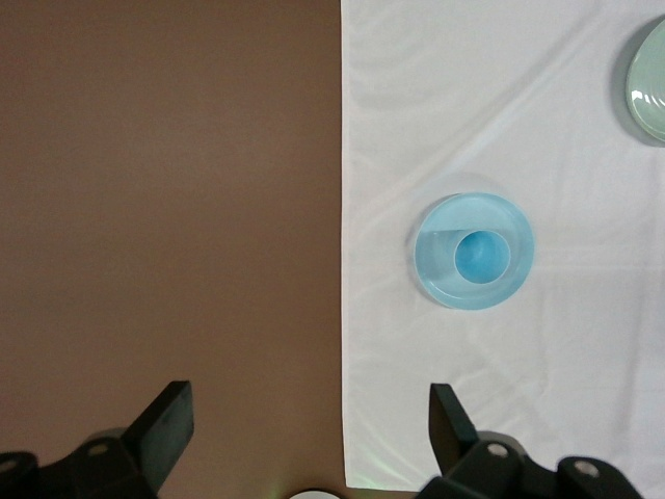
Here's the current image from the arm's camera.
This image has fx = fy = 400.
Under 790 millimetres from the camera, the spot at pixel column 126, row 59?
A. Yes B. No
A
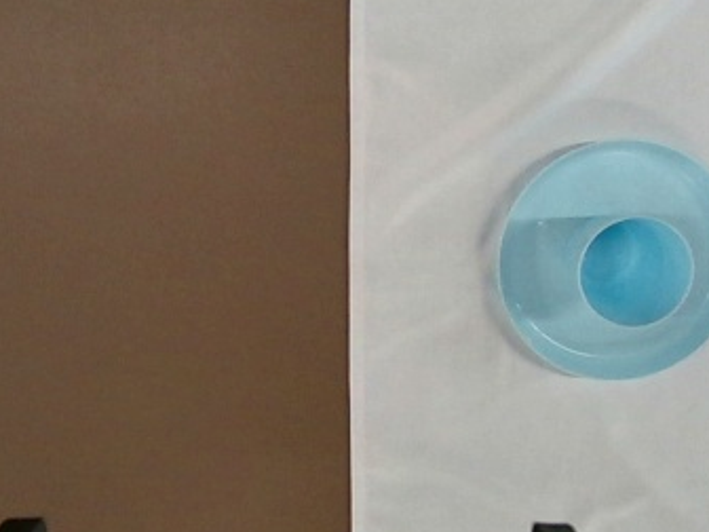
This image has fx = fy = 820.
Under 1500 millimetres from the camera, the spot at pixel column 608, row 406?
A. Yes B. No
A
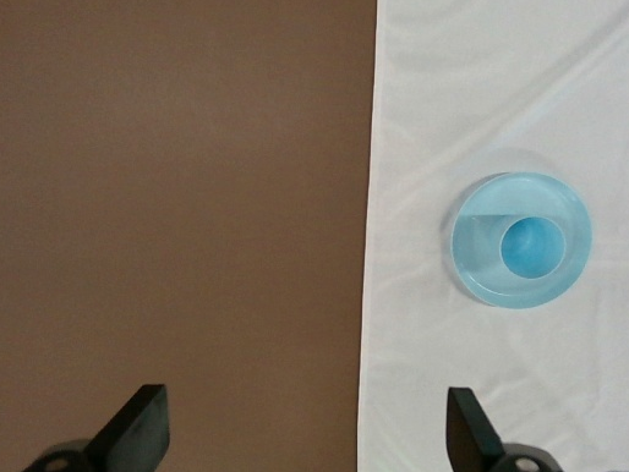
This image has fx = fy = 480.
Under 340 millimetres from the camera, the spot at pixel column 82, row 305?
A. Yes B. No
B
